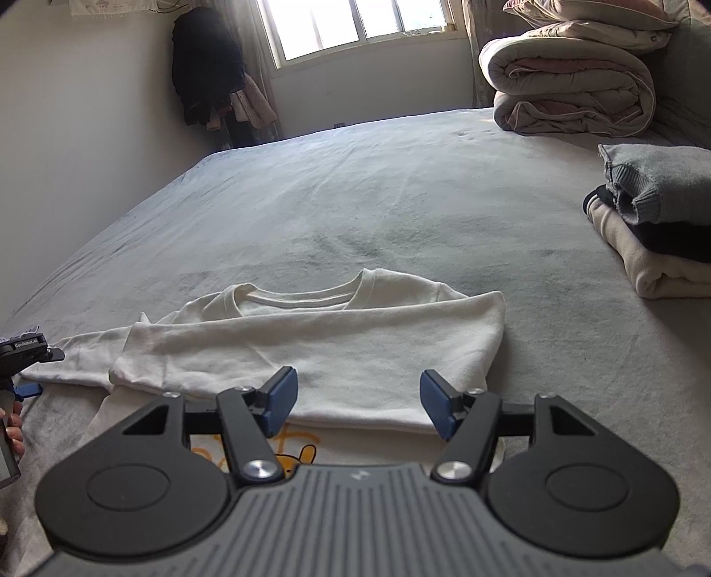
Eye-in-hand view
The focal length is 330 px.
At what distance from the camera does the spot at (445, 121) appear?
Answer:
38.4 inches.
ok so the grey bed located at (355, 199) and the white sweatshirt located at (311, 341), which one is further away from the camera in this shot
Answer:
The grey bed.
Please tell me the depth of the spot at (480, 289) as seen from the camera.
Answer:
10.9 inches.
Give the depth of the spot at (493, 368) relative to the camera.
Answer:
8.2 inches.
Can you tell me whether the spot at (420, 526) or the spot at (483, 195) is closer to the camera?
Answer:
The spot at (420, 526).
